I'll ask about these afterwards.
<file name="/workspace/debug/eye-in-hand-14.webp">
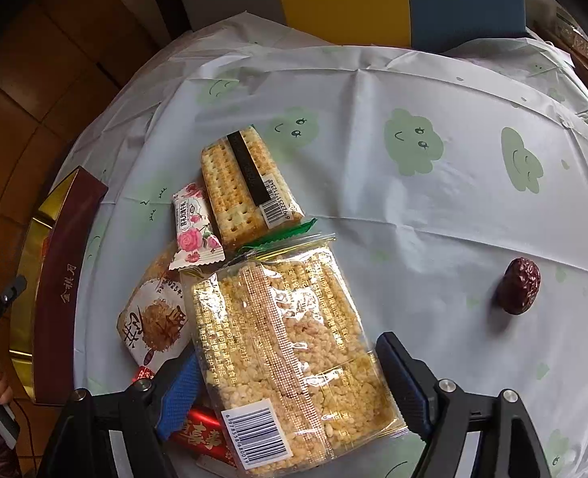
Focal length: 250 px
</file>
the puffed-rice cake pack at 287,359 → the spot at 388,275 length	7.0cm
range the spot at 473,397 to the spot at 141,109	49.3cm
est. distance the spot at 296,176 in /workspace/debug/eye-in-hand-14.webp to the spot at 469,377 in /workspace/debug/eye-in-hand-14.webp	16.2cm
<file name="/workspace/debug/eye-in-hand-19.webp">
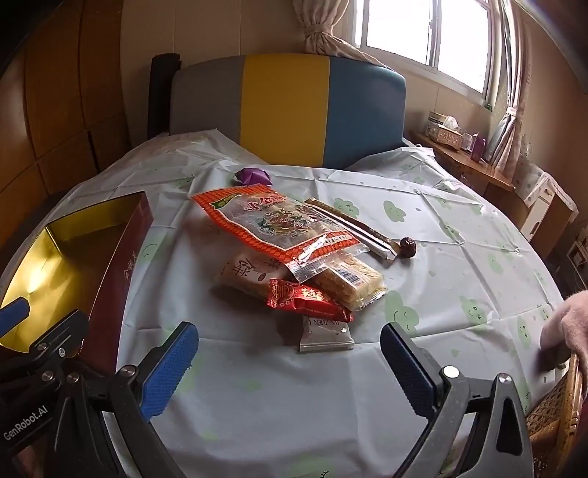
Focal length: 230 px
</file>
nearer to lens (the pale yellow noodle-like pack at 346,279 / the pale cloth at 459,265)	the pale yellow noodle-like pack
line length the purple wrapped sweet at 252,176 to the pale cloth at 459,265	38.9cm
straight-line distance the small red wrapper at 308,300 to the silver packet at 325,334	3.8cm
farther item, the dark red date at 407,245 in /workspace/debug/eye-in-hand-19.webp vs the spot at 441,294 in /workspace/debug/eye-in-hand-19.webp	the dark red date at 407,245 in /workspace/debug/eye-in-hand-19.webp
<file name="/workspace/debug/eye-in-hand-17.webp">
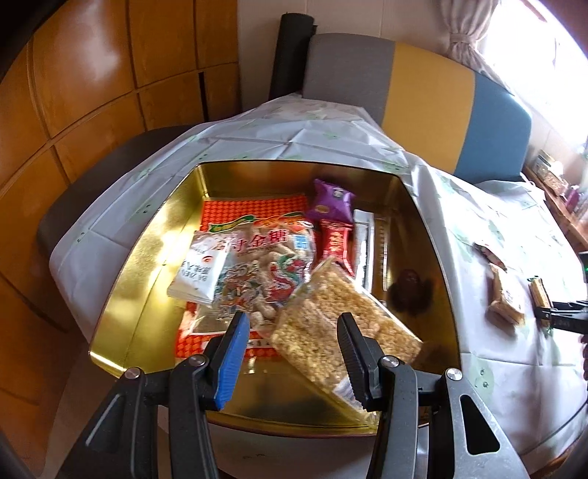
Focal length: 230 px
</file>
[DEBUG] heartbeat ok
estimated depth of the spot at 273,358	16.4cm
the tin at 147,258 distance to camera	20.0cm
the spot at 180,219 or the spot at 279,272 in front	the spot at 279,272
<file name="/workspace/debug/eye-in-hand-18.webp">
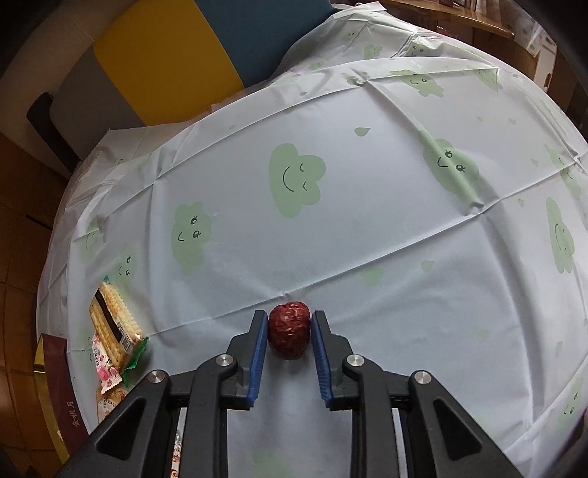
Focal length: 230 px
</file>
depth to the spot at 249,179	17.6cm
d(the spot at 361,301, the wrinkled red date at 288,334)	4.6cm
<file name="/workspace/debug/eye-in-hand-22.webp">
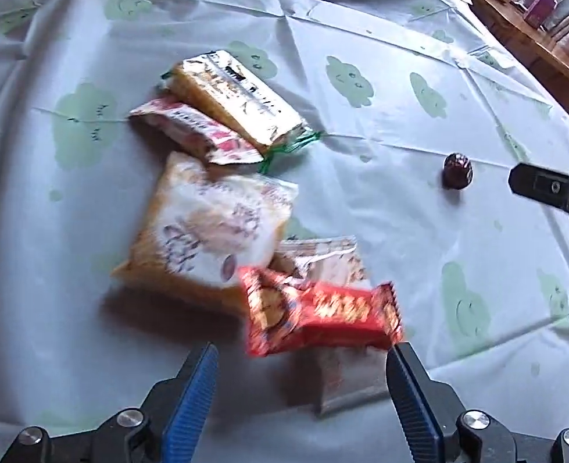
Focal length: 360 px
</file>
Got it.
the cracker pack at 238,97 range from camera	21.4cm
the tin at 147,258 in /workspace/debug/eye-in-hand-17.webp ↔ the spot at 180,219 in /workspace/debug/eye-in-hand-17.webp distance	7.3cm
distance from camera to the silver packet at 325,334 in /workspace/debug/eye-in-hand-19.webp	19.8cm
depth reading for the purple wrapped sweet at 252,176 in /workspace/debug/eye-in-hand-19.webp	38.6cm
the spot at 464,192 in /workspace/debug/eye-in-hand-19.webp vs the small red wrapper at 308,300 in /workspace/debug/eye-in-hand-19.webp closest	the small red wrapper at 308,300 in /workspace/debug/eye-in-hand-19.webp
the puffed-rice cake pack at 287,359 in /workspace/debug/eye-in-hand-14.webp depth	8.9cm
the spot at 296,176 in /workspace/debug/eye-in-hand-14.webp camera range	16.4cm
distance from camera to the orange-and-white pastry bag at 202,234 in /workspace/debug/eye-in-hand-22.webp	15.5cm
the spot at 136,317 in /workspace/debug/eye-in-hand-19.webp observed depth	20.2cm
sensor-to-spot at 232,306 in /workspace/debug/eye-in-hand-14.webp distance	9.9cm
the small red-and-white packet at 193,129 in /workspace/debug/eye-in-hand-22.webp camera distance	18.5cm
